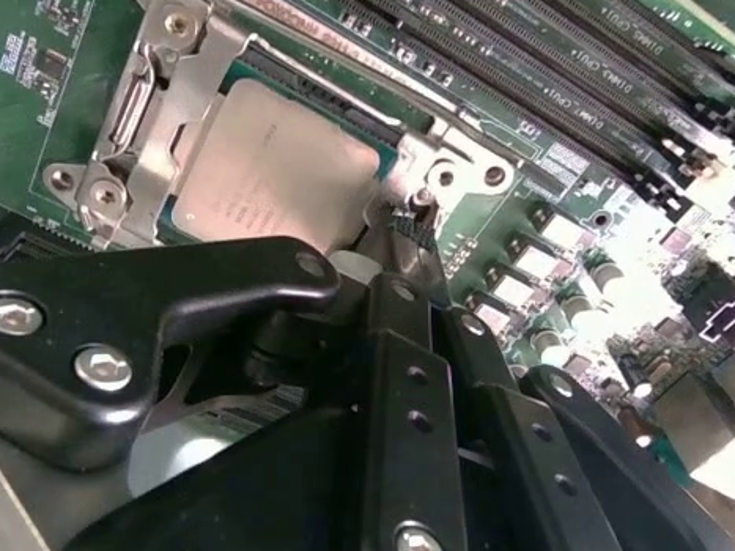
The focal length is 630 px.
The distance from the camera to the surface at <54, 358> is 3 inches.
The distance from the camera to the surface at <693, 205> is 6 inches.
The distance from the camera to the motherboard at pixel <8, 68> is 6 inches.
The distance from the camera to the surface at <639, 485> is 4 inches.
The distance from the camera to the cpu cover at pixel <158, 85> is 5 inches.
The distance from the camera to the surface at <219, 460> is 3 inches.
